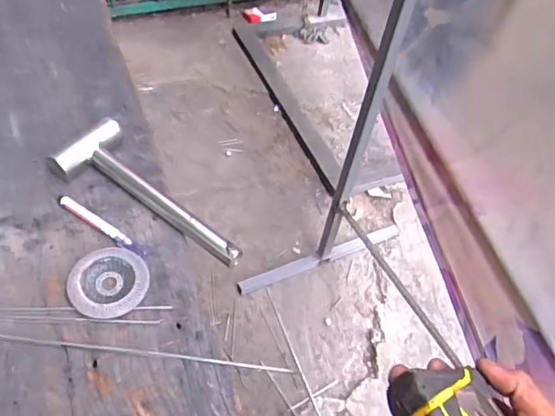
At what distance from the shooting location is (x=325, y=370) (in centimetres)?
92.1

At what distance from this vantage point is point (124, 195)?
1.985ft

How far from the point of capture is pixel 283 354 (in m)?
0.928

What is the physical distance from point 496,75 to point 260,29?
0.817m

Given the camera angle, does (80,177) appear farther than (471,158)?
No

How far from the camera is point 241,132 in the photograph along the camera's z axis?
125.2cm

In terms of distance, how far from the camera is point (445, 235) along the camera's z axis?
912 mm

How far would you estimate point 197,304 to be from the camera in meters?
0.528

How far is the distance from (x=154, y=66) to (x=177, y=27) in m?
0.209

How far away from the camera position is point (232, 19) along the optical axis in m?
1.535

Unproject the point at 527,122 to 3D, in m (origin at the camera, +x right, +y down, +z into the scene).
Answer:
(0.409, -0.140, 0.839)

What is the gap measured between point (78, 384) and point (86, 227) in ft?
0.593

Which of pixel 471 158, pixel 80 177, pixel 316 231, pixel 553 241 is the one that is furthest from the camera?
pixel 316 231

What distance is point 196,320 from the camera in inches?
20.43

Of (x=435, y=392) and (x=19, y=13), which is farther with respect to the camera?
(x=19, y=13)

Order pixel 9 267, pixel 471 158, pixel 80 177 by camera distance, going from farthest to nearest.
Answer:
pixel 471 158, pixel 80 177, pixel 9 267

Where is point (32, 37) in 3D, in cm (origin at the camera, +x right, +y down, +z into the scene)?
(-39.2, -27.2, 77.9)

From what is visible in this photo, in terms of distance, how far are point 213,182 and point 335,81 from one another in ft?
1.627

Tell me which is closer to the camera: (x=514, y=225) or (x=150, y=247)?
(x=150, y=247)

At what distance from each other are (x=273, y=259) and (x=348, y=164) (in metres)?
0.311

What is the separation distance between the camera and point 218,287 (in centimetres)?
98.6

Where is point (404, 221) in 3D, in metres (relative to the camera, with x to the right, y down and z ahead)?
(0.282, 0.029, 1.124)

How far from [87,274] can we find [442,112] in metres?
0.746
